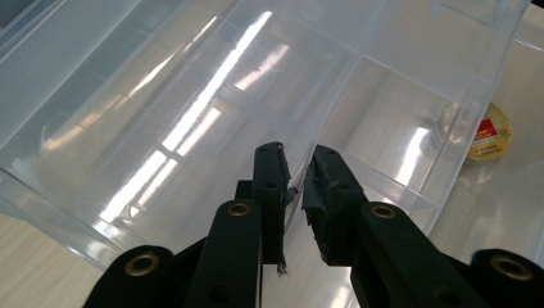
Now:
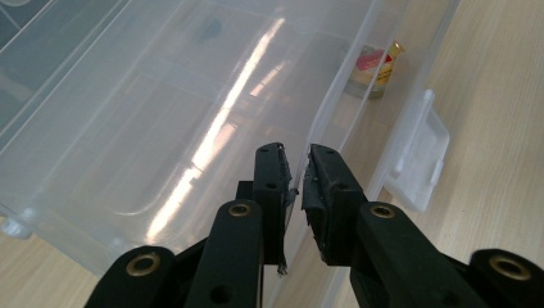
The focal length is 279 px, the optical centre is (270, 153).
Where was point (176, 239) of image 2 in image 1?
hidden
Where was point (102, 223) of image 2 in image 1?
hidden
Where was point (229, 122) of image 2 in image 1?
hidden
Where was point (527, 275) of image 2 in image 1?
on the gripper
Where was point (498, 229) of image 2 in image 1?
hidden
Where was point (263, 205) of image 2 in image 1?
on the gripper
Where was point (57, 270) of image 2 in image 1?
[81, 291]
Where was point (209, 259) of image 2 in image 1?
on the gripper
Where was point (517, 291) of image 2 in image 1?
on the gripper
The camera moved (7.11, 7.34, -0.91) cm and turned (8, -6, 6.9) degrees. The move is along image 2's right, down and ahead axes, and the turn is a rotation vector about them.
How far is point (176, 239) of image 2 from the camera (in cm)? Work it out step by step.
Same point in image 1: hidden, so can't triangulate
Depth ~ 24.5 cm
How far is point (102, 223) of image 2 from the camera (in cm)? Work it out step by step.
Same point in image 1: hidden, so can't triangulate
Depth ~ 24.6 cm
